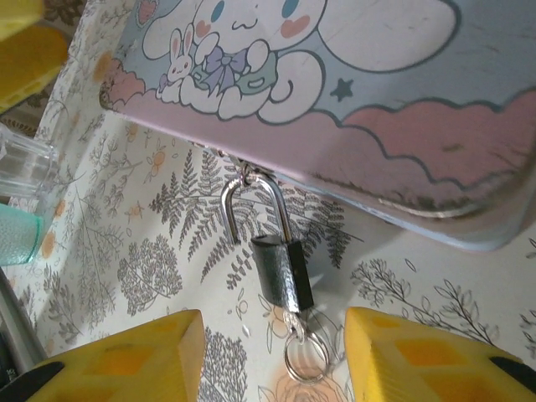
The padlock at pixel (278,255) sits 1.6 inches from the gripper's fingertips.
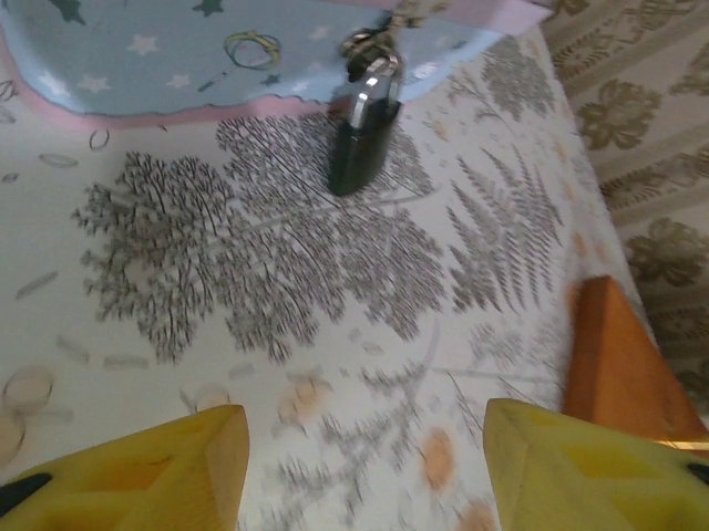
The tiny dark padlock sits 3.9 inches from the gripper's fingertips.
